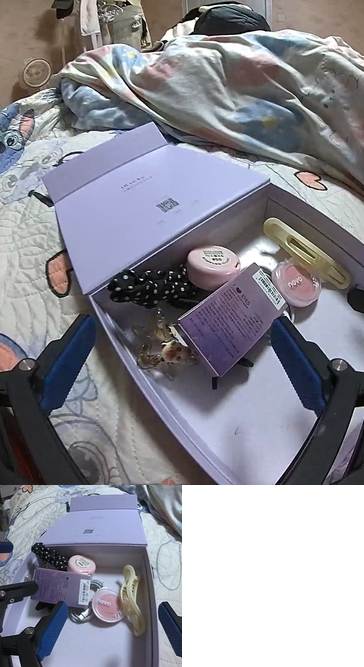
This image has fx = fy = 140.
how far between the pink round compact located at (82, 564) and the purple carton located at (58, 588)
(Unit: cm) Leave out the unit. 5.9
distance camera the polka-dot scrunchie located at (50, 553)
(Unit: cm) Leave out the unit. 23.4
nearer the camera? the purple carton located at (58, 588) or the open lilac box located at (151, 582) open lilac box
